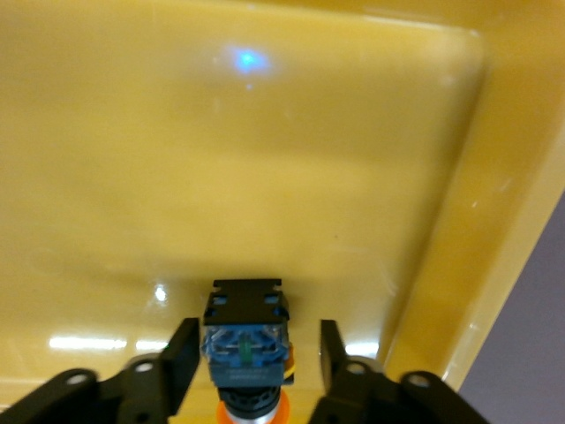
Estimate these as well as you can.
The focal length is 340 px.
Is 2.3 in more than the distance from the fingertips to the yellow tray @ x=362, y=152? (yes/no) no
